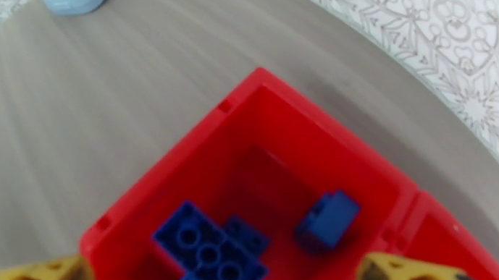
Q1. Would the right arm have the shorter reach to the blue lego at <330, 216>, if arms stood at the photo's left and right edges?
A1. Yes

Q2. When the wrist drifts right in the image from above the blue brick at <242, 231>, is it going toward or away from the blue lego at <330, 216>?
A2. Toward

